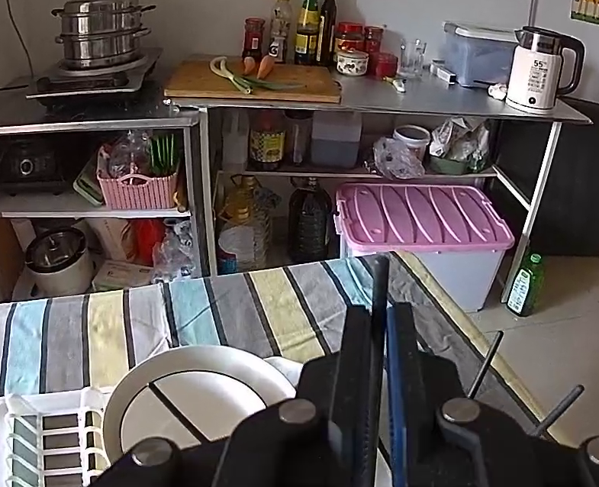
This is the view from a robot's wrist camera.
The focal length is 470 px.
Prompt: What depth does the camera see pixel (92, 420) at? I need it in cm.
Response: It's 38.4 centimetres away.

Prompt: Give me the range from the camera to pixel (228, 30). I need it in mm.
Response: It's roughly 1388 millimetres from the lens.

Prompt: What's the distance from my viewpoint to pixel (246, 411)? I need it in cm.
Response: Depth: 34.5 centimetres.

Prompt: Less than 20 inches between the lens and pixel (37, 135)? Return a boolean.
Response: false

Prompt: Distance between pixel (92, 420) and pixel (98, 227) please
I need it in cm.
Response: Close to 119.8 centimetres.

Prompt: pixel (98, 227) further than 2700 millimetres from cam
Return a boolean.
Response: false

